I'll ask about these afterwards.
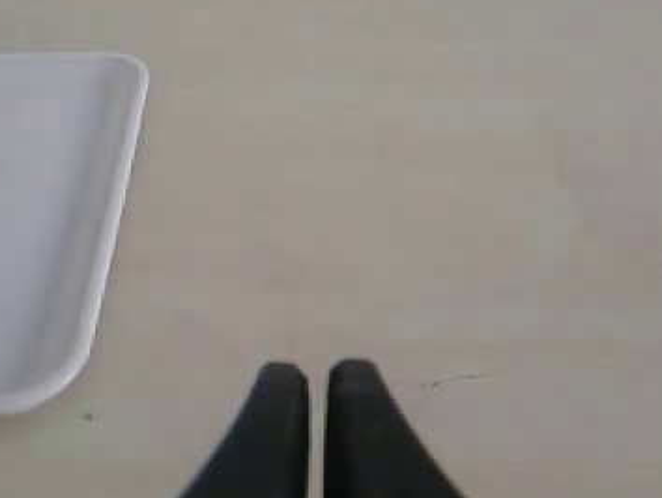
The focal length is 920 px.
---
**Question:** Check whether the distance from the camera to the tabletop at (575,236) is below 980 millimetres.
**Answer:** Yes

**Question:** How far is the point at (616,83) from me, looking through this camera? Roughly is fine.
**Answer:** The depth is 513 millimetres.

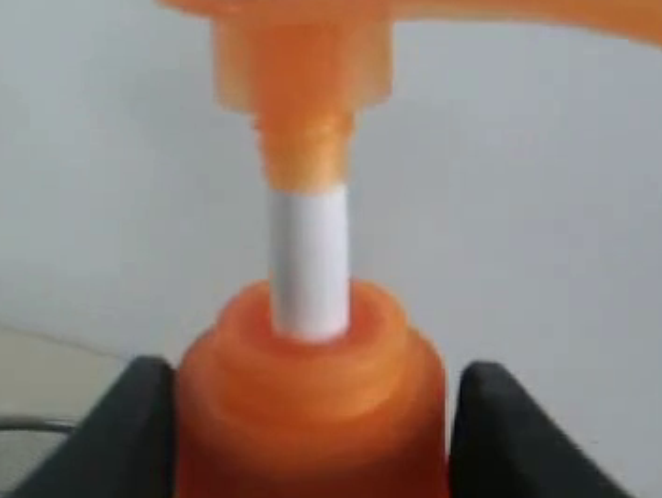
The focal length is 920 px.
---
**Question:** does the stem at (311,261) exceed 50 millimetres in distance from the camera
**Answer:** Yes

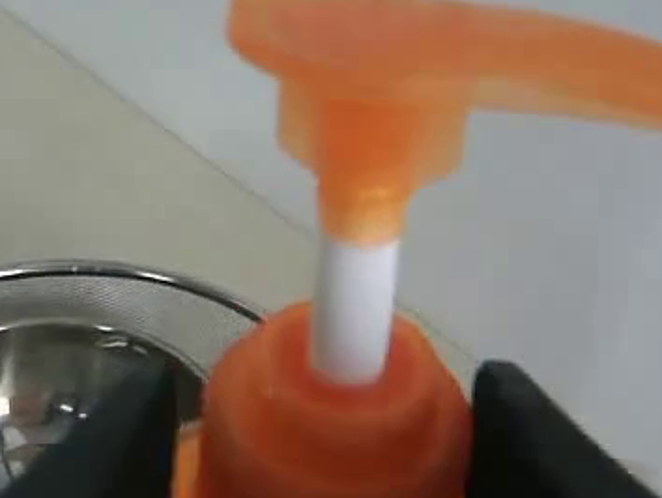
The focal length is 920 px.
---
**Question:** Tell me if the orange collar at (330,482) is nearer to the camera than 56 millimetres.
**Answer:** No

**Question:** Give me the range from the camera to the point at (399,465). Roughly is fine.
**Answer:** I'd say 105 millimetres.

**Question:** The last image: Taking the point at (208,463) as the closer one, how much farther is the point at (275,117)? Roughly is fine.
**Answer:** I'd say 487 millimetres.

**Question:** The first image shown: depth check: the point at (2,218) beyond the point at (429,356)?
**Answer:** Yes

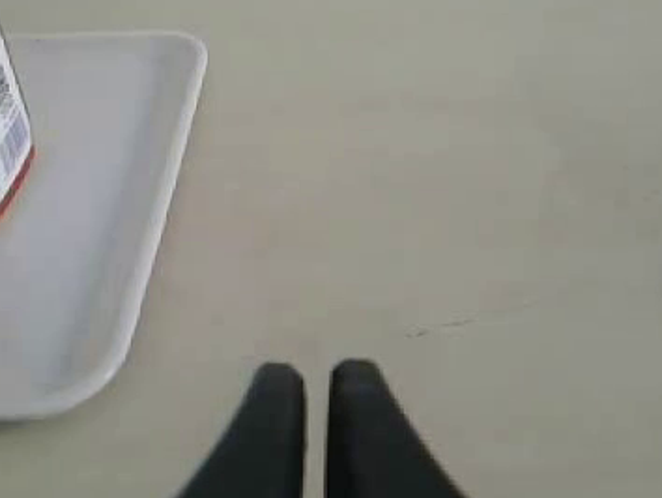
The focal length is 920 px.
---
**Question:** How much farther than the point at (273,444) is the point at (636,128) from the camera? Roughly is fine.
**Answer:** Looks like 350 millimetres.

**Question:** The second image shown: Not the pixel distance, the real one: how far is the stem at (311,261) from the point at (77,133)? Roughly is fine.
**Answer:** Around 438 millimetres, point to point.

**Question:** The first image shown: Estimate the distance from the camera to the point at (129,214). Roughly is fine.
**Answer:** Roughly 418 millimetres.

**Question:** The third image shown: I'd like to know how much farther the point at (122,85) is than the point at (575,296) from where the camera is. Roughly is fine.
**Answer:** It's 238 millimetres deeper.

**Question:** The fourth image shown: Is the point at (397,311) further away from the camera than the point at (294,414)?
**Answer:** Yes

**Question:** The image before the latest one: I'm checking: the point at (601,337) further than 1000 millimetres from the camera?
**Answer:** No

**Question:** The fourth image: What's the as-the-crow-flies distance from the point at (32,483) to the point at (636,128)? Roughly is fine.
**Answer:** Close to 310 millimetres.

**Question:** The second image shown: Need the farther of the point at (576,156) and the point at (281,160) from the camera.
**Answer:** The point at (576,156), I'd say.

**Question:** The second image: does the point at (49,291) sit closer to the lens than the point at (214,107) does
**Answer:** No

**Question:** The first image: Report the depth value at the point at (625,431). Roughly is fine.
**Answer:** 323 millimetres, roughly.

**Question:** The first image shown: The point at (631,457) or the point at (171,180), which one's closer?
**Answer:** The point at (631,457) sits closer.

